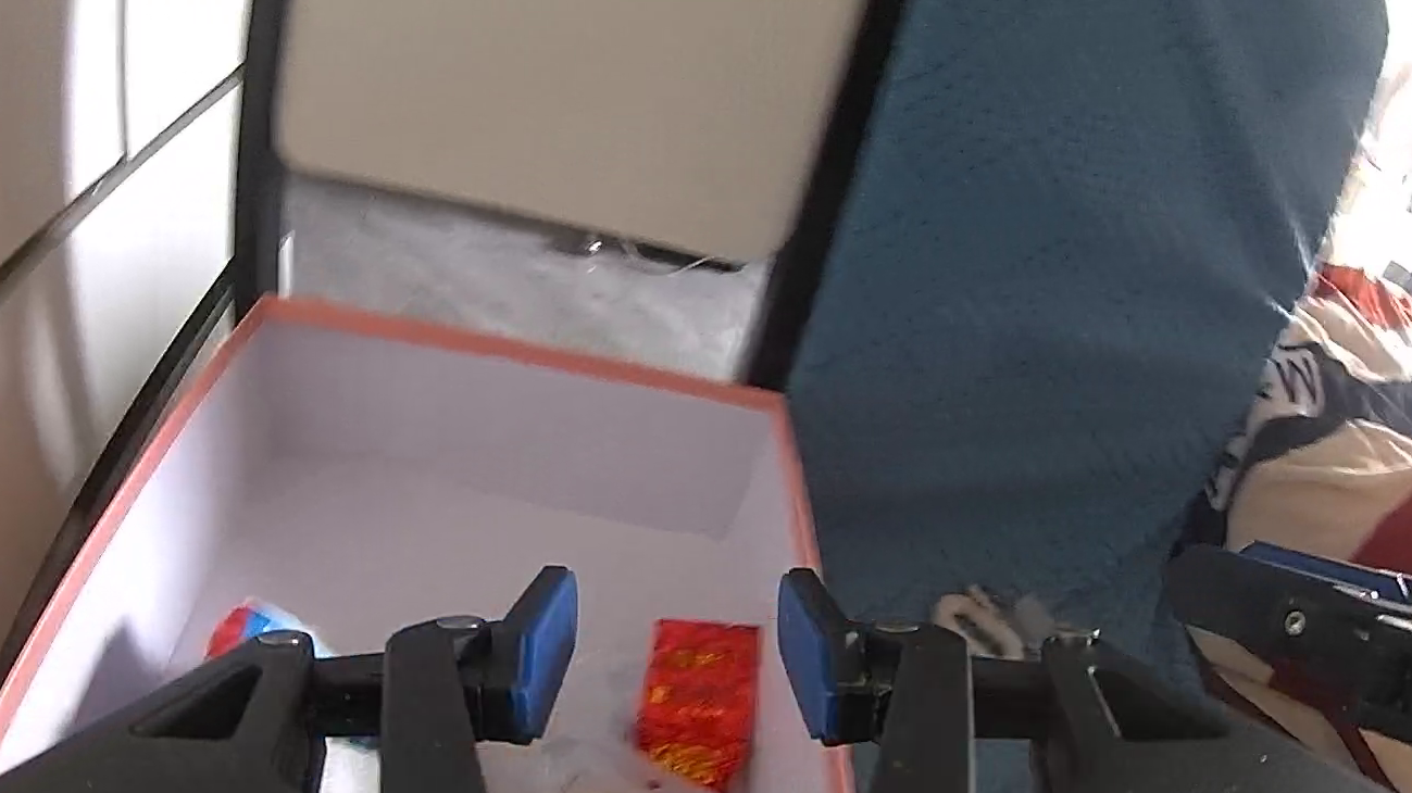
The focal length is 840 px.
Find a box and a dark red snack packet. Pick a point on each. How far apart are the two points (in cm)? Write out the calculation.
Box: pixel (363, 473), depth ~ 50.0 cm
Dark red snack packet: pixel (701, 678), depth ~ 41.9 cm
Offset in the image plane ~ 23.4 cm
Depth offset = 50.0 - 41.9 = 8.1 cm
Straight-line distance = sqrt(offset in the image plane**2 + depth offset**2) = sqrt(23.4**2 + 8.1**2) = 24.8 cm
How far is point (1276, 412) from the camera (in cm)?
49.3
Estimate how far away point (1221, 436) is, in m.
0.52
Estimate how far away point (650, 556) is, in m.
0.51
